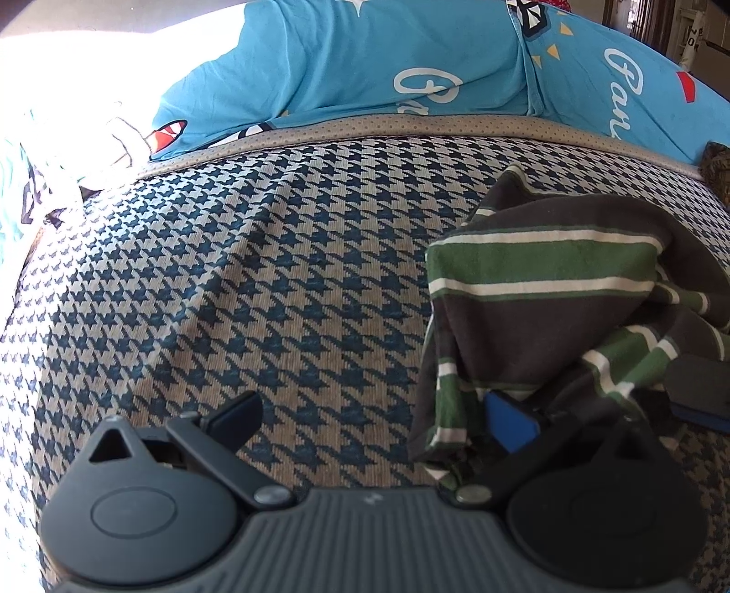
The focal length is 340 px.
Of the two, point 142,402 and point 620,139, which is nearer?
point 142,402

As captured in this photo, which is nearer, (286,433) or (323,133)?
(286,433)

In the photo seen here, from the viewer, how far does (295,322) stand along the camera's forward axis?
0.677ft

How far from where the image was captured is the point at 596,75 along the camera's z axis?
28.8 cm

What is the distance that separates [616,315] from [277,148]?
33.9 cm

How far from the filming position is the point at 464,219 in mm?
253

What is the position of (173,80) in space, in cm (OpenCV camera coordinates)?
(-24.0, -28.2, 28.2)

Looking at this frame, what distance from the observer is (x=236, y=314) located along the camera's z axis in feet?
0.692

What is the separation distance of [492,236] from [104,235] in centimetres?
34.9

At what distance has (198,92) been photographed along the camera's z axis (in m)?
0.300

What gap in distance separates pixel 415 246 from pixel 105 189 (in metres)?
0.401

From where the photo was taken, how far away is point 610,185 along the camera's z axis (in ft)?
0.931

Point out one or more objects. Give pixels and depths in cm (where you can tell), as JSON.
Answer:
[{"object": "brown patterned cloth", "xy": [719, 167]}, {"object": "blue cushion", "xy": [374, 69], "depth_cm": 30.4}, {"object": "shirt", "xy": [548, 292]}]

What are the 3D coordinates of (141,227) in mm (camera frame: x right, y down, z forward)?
(-216, -81, 256)

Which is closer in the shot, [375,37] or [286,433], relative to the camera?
[286,433]

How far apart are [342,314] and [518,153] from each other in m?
0.262

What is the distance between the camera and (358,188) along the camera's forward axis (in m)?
0.275

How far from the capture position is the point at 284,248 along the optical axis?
24.0 cm
